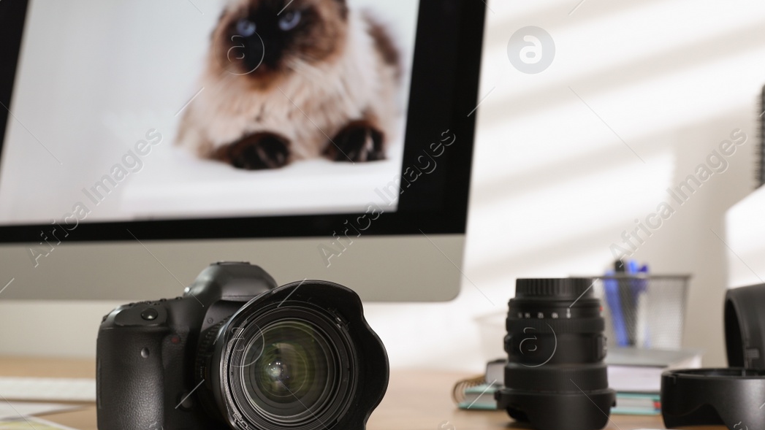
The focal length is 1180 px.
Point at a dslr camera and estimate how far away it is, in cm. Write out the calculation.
Pixel: (242, 367)
Endpoints: (97, 364), (387, 367)
Size in pixels = √((387 − 97)² + (367 − 364)²) = 290 px
Physical size ≈ 18.6 cm
Distance from the camera = focal length × physical size ÷ size in pixels = 1180 × 18.6 ÷ 290 = 75.7 cm
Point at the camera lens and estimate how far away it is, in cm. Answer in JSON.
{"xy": [297, 371], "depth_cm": 75.2}
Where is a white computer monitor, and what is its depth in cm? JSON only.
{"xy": [234, 89], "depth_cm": 105.9}
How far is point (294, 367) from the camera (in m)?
0.754
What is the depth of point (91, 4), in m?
1.144
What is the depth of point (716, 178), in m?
1.186
